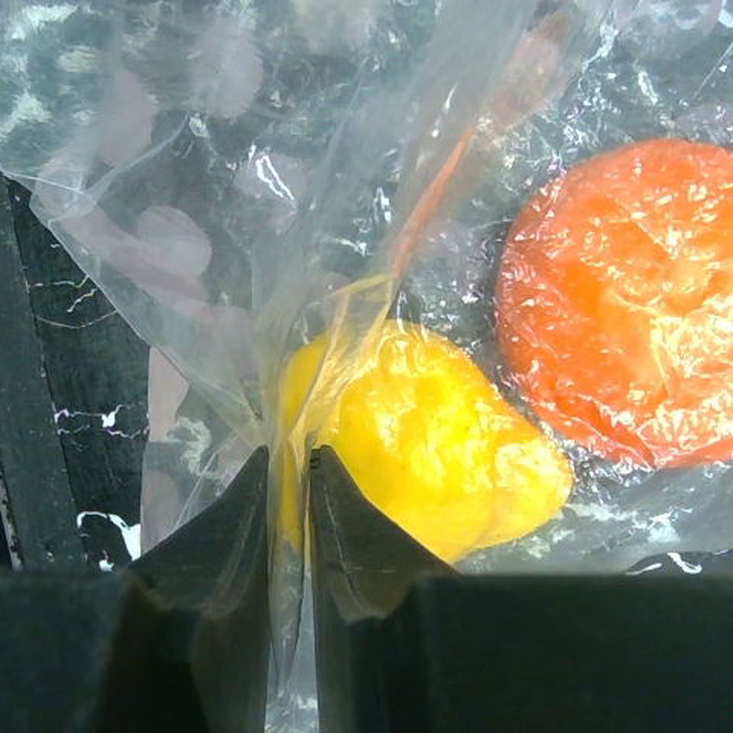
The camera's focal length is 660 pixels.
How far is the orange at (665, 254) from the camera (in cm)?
16.4
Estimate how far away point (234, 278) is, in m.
0.22
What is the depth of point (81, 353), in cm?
23.1
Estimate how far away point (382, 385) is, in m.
0.17
